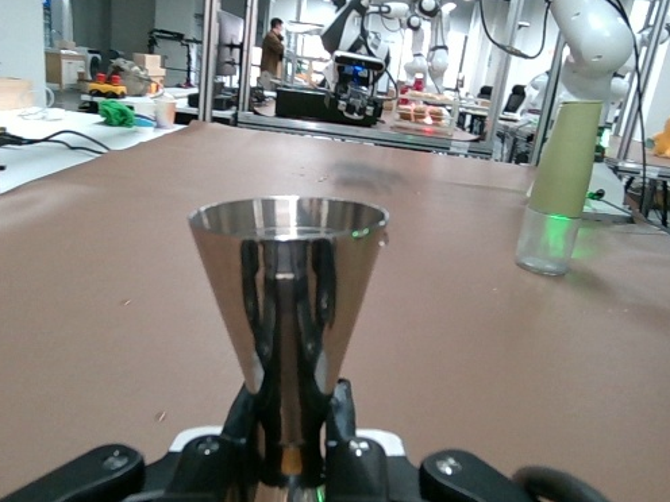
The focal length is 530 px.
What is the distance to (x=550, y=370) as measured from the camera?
47.7 cm

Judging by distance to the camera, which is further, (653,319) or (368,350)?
(653,319)

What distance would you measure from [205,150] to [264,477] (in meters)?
1.25

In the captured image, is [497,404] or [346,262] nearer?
[346,262]

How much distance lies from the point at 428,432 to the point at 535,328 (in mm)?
243

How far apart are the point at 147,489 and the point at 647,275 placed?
836 mm

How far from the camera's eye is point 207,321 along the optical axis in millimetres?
477

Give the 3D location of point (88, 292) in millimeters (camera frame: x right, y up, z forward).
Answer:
(-237, -39, 500)

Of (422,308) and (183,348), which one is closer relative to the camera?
(183,348)

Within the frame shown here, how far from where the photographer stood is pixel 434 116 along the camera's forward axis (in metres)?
2.61

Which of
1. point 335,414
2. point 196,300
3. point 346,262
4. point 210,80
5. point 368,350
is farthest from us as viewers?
point 210,80

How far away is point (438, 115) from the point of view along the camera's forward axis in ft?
8.61

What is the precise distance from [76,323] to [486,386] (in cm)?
34.9

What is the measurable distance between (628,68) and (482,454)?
1.04m

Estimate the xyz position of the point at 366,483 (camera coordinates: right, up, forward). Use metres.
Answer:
(0.006, -0.046, 0.105)

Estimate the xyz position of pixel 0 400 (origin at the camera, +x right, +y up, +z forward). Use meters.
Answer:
(-0.218, -0.097, 0.341)

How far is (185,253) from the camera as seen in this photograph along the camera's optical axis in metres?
0.63

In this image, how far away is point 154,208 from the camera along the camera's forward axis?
0.78 meters

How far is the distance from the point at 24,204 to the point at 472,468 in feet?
2.46

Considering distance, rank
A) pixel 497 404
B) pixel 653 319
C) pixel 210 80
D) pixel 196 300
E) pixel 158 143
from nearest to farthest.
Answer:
1. pixel 497 404
2. pixel 196 300
3. pixel 653 319
4. pixel 158 143
5. pixel 210 80

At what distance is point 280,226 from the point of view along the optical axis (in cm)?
13.5

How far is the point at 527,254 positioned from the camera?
0.74 metres

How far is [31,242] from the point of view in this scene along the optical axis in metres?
0.60
